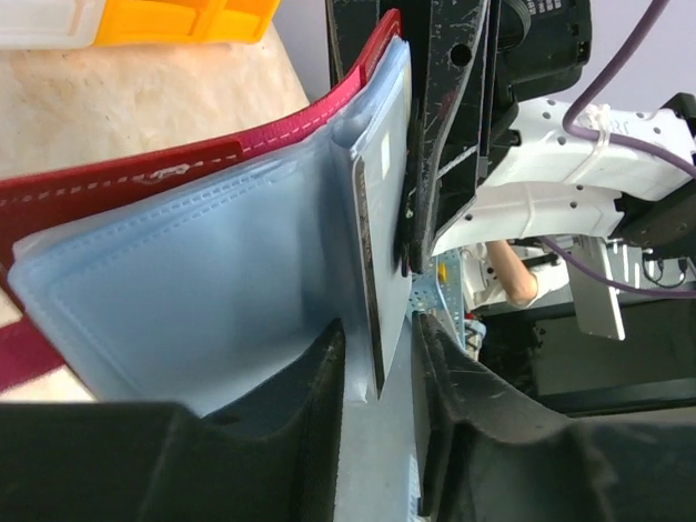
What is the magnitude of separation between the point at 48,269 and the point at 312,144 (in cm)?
6.0

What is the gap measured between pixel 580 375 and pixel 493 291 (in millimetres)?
3406

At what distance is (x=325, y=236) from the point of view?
130 mm

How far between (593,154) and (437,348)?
0.305m

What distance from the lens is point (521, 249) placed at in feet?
4.792

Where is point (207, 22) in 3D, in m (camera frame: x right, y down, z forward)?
(-0.112, -0.190, 0.390)

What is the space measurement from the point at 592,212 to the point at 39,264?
0.450m

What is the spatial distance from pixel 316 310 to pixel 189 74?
1.190 ft

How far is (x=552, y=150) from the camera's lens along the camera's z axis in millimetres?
339

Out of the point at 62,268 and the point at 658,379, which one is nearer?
the point at 62,268

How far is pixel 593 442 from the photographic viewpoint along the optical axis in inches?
1.27

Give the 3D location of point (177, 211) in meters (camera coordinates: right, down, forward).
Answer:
(-0.035, -0.010, 0.102)

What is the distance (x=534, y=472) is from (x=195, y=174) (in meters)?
0.088

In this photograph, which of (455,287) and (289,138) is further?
(455,287)

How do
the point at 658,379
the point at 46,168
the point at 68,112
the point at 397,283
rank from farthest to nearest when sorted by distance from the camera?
the point at 658,379
the point at 68,112
the point at 46,168
the point at 397,283

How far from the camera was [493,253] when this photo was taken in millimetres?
1437

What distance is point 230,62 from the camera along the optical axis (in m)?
0.502

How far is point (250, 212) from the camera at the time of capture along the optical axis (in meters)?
0.113

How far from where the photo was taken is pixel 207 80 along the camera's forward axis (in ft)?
1.490

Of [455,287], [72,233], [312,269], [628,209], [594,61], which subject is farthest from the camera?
[455,287]

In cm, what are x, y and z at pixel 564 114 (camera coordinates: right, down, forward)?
(16.0, -10.8, 34.3)

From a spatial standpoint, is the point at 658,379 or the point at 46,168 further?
the point at 658,379

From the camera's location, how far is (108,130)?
1.087 ft
